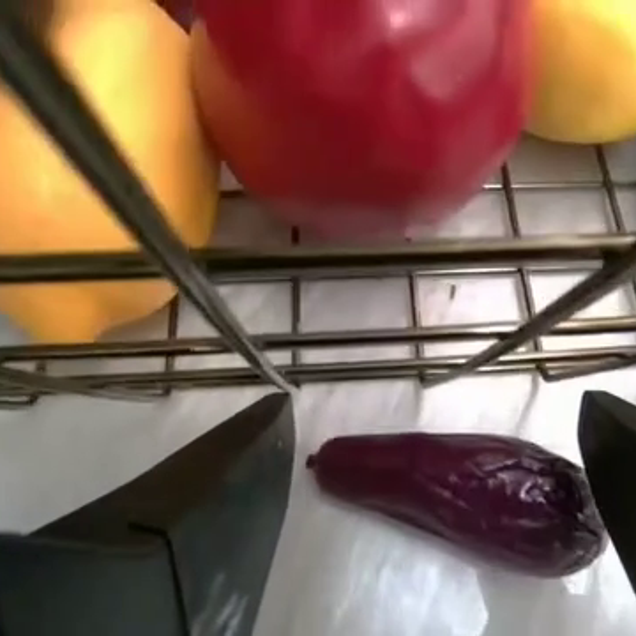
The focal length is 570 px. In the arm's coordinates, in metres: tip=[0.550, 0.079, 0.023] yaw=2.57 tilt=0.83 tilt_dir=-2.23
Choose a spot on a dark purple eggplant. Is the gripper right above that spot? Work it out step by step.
Dark purple eggplant: pixel (465, 500)
Spot straight below the gripper: (423, 433)
Offset right in the image ≈ 0.008 m
Offset up in the image ≈ -0.014 m
Image right, in the arm's axes = (cos(yaw), sin(yaw)) = (cos(2.57), sin(2.57)) = (-0.841, 0.541)
Image up, in the arm's axes = (-sin(yaw), cos(yaw)) = (-0.541, -0.841)
Move = offset right · image right + offset up · image up = 0.008 · (-0.841, 0.541) + (-0.014) · (-0.541, -0.841) = (0.001, 0.016) m
New position = tip + move = (0.550, 0.079) + (0.001, 0.016) = (0.551, 0.095) m
Length of the move = √(0.001² + 0.016²) = 0.016 m
Lined up (within 0.02 m)? 0.016 < 0.02, so yes
